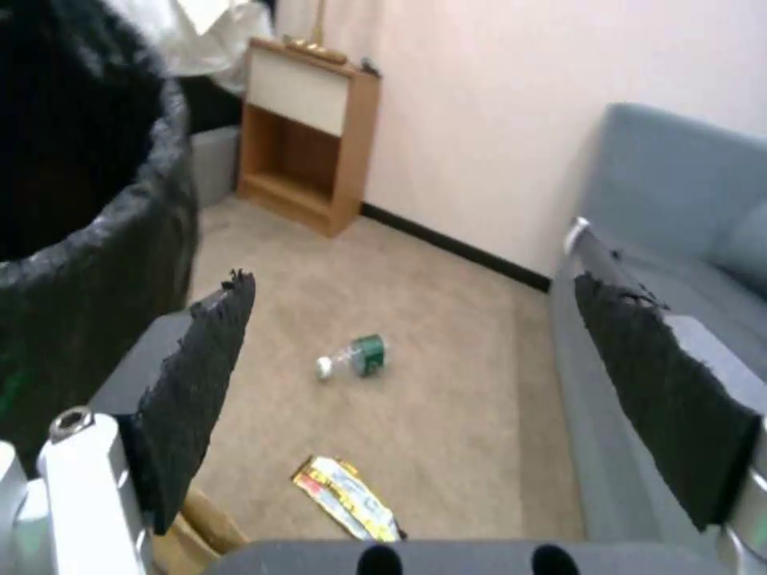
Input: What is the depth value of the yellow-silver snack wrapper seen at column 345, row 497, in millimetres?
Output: In camera coordinates, the yellow-silver snack wrapper seen at column 345, row 497 has a depth of 617mm.
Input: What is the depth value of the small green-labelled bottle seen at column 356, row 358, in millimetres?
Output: In camera coordinates, the small green-labelled bottle seen at column 356, row 358 has a depth of 845mm.
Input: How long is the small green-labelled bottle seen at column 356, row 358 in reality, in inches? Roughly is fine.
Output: Measured along its longest side, the small green-labelled bottle seen at column 356, row 358 is about 6in.
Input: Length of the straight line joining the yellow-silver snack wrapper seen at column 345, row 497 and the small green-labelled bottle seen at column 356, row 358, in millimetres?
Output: The small green-labelled bottle seen at column 356, row 358 lies at a distance from the yellow-silver snack wrapper seen at column 345, row 497 of about 265mm.
